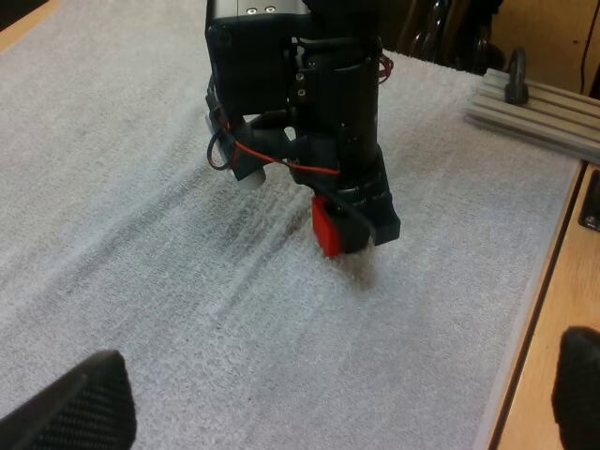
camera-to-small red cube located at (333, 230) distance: 46.6 cm
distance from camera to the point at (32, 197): 57.8 cm
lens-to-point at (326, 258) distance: 51.3 cm
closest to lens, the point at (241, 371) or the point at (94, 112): the point at (241, 371)
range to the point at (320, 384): 43.4 cm
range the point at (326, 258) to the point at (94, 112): 34.4 cm
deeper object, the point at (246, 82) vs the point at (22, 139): the point at (22, 139)
